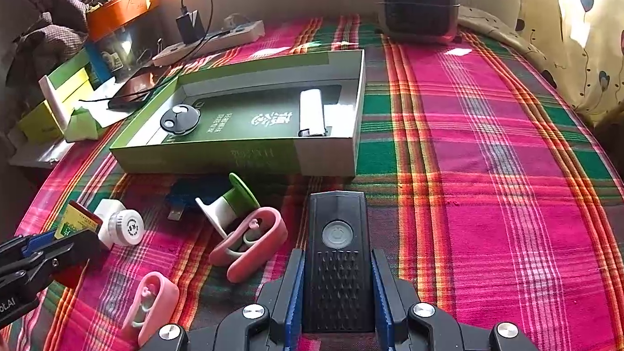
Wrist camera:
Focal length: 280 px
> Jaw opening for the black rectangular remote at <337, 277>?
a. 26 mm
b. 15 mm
a
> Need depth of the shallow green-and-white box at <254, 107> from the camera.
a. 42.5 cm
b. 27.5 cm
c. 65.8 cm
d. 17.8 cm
b
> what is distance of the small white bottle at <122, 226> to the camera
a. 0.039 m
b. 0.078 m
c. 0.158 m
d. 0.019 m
c
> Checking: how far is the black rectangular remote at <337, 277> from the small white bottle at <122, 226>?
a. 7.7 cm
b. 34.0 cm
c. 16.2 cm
c
